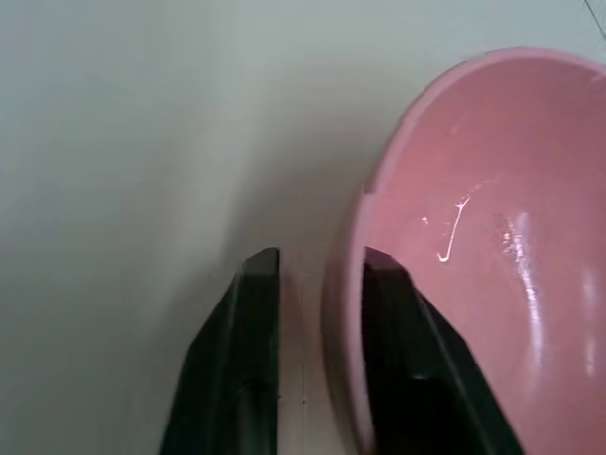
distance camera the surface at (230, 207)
12.6 cm.
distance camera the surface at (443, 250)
12.5 cm.
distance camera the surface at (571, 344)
13.3 cm.
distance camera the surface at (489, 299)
13.0 cm.
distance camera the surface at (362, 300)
6.9 cm.
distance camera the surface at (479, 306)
12.9 cm.
